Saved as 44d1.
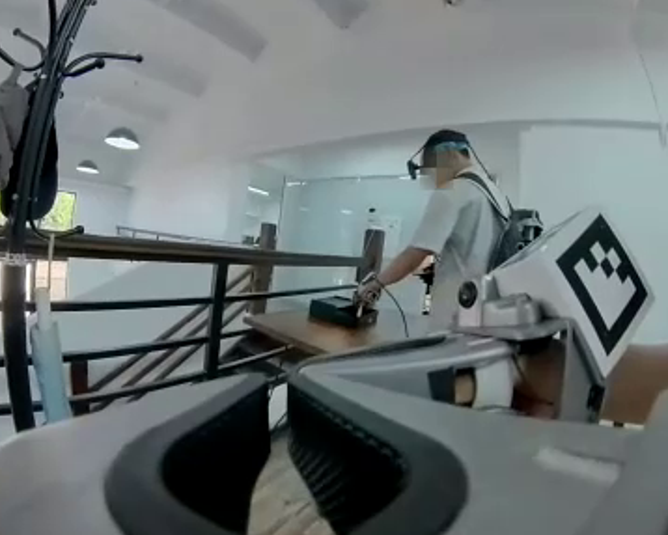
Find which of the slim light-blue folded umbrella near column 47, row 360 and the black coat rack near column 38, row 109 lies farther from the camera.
the slim light-blue folded umbrella
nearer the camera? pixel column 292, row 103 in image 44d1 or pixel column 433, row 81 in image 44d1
pixel column 433, row 81 in image 44d1
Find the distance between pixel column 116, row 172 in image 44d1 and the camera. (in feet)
approximately 15.0 feet
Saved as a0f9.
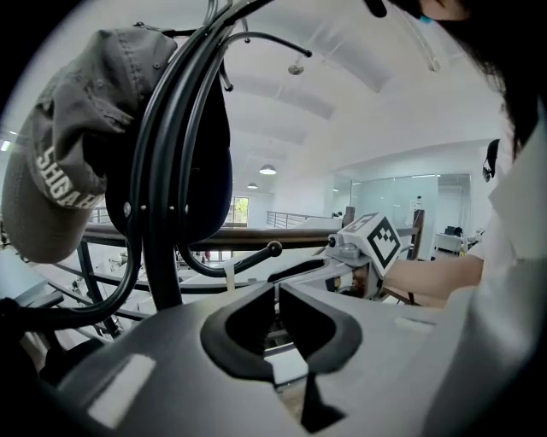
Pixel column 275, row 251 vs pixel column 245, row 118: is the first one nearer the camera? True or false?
true
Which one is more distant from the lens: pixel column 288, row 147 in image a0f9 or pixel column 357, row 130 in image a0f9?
pixel column 288, row 147 in image a0f9
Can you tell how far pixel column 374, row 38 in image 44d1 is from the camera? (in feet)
approximately 7.9 feet
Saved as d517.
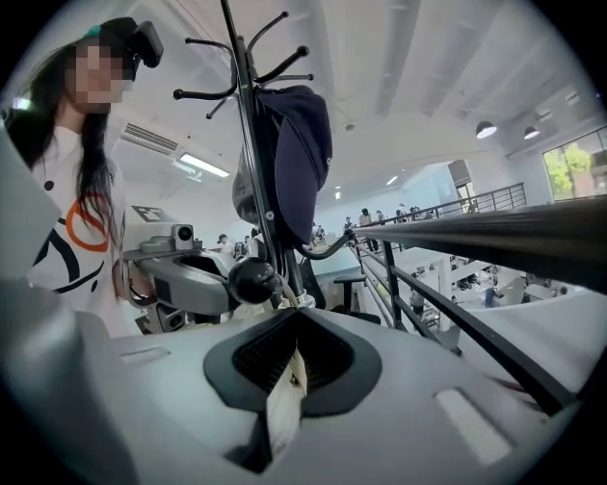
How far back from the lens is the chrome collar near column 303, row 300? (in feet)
approximately 0.6 feet
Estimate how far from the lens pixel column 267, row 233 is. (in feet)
approximately 0.6 feet
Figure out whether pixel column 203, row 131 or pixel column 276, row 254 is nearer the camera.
pixel column 276, row 254
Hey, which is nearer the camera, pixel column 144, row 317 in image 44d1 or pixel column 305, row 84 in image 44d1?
pixel column 144, row 317 in image 44d1
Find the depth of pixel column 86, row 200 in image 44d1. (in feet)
approximately 14.1 feet
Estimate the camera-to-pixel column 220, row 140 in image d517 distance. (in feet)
approximately 7.9 feet
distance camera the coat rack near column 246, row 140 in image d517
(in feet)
approximately 0.6 feet
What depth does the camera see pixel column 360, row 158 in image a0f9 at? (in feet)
approximately 7.2 feet
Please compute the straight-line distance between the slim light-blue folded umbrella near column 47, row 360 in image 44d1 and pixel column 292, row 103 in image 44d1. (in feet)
approximately 11.1 feet
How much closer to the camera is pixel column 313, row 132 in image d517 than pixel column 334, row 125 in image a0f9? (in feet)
8.2 feet
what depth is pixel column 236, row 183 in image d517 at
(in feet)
approximately 0.8 feet
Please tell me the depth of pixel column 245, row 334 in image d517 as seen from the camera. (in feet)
approximately 0.2 feet
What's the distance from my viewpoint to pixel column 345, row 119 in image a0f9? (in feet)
approximately 7.6 feet
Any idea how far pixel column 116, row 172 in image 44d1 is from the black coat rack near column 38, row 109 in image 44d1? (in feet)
approximately 20.0 feet
